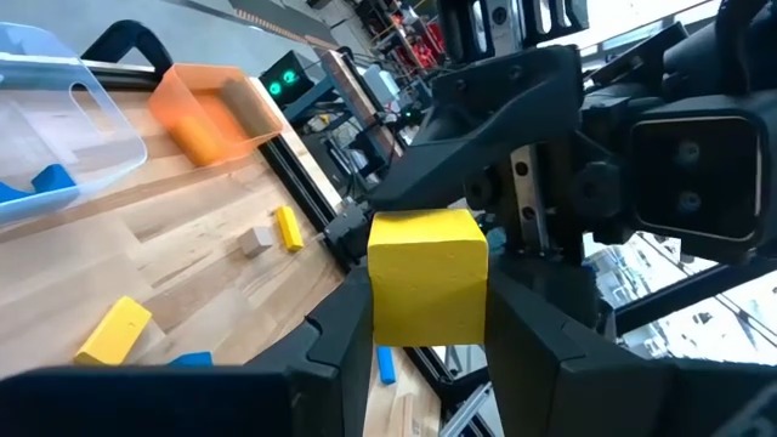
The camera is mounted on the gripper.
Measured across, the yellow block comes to 1.1 in.
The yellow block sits 3.8 in from the camera.
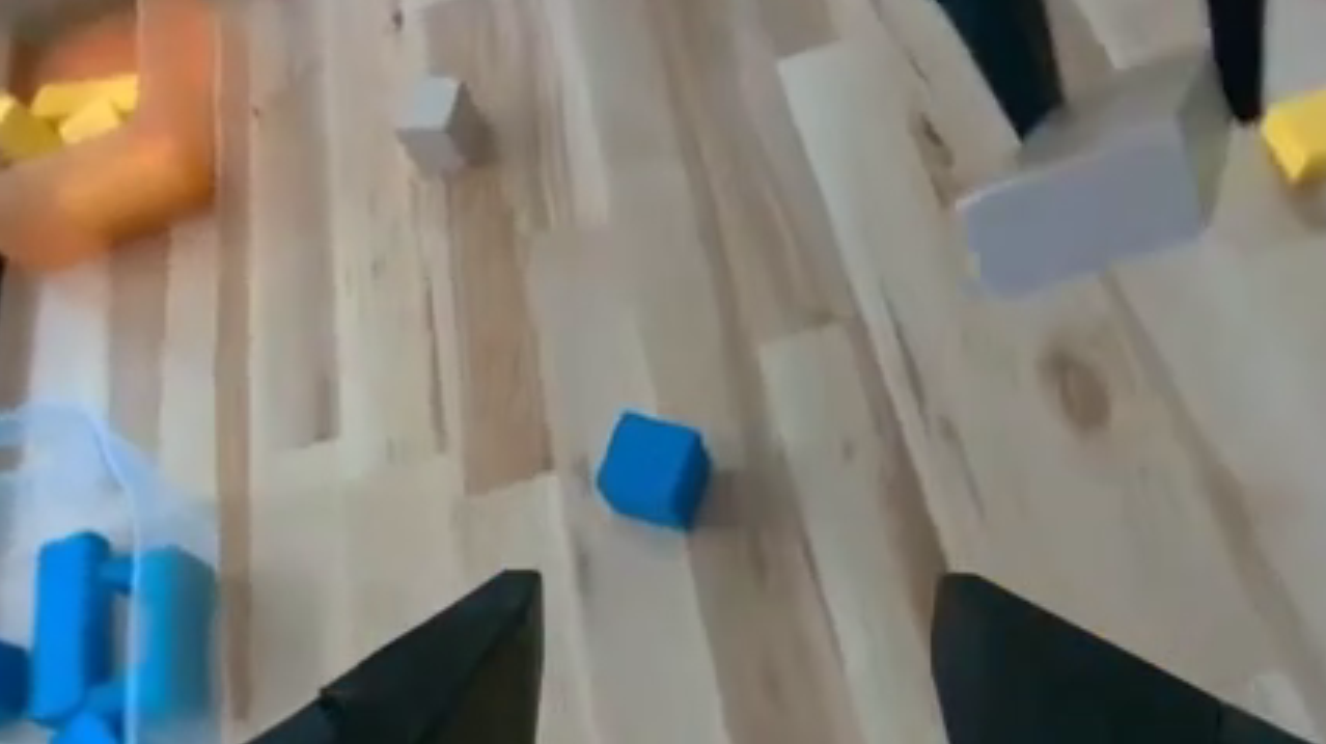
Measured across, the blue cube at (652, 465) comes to 1.5 in.
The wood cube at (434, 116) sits 18.0 in from the camera.
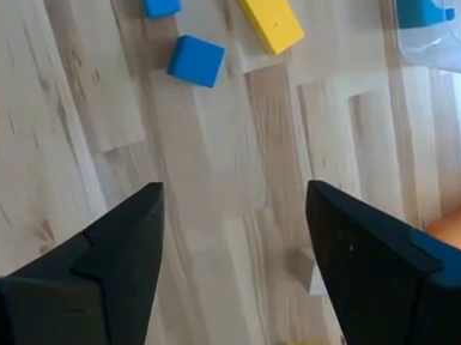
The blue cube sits 10.9 in from the camera.
